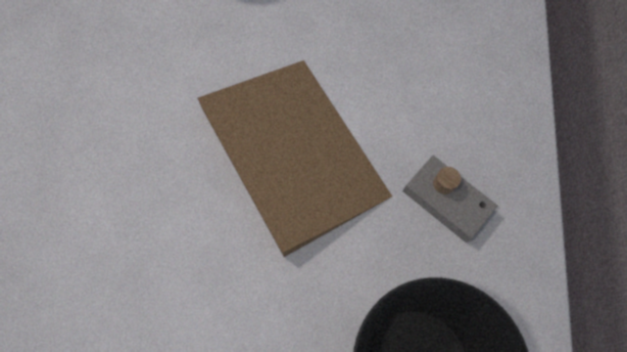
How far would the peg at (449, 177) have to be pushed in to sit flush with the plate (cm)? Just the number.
1.5

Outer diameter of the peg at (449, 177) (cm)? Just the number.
1.8

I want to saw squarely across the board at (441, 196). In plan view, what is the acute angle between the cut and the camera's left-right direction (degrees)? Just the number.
49

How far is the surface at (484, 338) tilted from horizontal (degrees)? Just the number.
78

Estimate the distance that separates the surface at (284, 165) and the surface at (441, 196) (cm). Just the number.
12.6

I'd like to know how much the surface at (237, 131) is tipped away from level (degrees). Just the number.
11

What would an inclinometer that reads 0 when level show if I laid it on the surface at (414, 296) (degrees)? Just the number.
79

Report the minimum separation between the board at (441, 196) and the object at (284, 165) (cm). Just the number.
0.9

